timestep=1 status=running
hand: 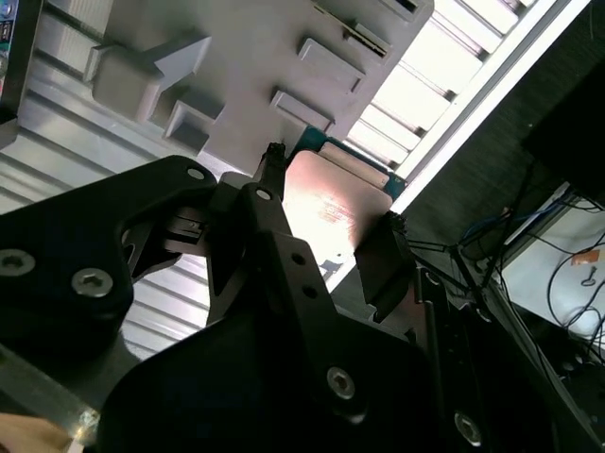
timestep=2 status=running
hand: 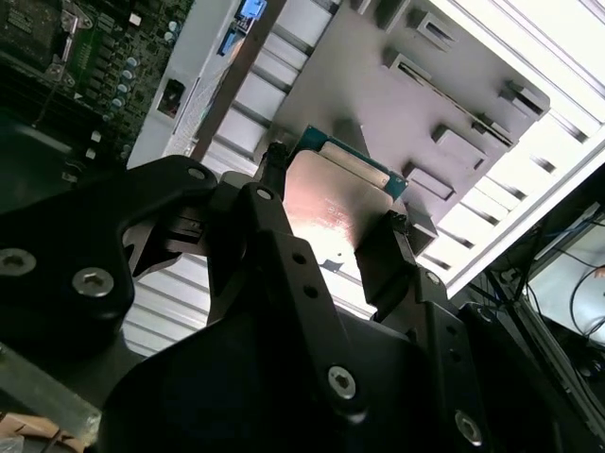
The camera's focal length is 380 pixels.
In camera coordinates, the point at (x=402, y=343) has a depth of eighty-seven millimetres.
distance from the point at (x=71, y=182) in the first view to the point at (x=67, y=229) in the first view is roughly three hundred seventy-three millimetres
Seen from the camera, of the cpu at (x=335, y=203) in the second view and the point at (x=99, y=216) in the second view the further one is the cpu at (x=335, y=203) in the second view.
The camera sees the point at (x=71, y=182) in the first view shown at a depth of three hundred eighty-six millimetres.
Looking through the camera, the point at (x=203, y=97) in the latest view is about two hundred fifty-eight millimetres away.
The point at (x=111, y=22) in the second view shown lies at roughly three hundred nine millimetres from the camera.
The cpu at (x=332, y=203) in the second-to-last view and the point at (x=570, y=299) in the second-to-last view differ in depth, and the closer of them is the cpu at (x=332, y=203) in the second-to-last view.
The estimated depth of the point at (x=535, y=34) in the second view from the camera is three hundred twenty-eight millimetres.
